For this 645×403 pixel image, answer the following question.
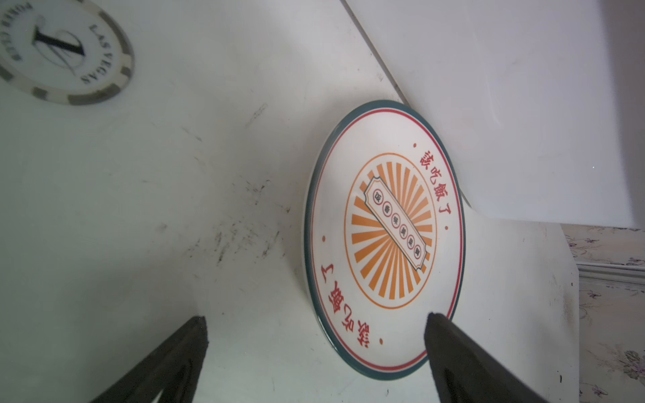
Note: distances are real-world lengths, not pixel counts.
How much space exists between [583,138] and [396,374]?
0.606ft

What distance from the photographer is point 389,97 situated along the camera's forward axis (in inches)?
7.44

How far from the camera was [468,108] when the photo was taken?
0.171 m

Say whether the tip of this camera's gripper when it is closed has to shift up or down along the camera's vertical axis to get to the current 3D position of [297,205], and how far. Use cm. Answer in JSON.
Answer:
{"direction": "up", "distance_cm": 4.7}

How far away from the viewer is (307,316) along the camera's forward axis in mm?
132

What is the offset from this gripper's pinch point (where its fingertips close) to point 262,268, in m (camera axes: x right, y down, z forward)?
(-0.028, -0.017, 0.023)

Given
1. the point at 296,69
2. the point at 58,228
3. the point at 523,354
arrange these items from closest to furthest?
the point at 58,228, the point at 296,69, the point at 523,354

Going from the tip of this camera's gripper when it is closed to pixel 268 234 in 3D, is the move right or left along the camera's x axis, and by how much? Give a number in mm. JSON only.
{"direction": "left", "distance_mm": 25}

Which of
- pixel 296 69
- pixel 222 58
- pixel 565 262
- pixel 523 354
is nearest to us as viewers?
pixel 222 58

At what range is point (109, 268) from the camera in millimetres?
85

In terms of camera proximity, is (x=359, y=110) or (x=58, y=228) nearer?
(x=58, y=228)

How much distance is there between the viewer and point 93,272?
83mm

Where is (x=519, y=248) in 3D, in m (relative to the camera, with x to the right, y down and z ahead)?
(0.323, 0.074, 0.359)

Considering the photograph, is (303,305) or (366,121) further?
(366,121)

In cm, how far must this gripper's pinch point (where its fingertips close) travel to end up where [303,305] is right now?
3.7

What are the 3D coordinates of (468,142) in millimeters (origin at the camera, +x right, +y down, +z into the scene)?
(130, -46, 194)

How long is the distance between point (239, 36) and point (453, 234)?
8.72 inches

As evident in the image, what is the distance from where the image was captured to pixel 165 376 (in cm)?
6.9

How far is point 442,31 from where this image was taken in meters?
0.143

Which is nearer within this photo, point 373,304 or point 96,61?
point 96,61

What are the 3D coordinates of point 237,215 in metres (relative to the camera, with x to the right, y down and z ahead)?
(-0.040, 0.008, 0.112)

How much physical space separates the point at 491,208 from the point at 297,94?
0.237 meters

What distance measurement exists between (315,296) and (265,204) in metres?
0.051

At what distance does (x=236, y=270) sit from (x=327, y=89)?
0.387ft

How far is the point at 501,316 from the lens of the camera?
0.977ft

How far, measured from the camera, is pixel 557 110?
0.459ft

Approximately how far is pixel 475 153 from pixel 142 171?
23.9 centimetres
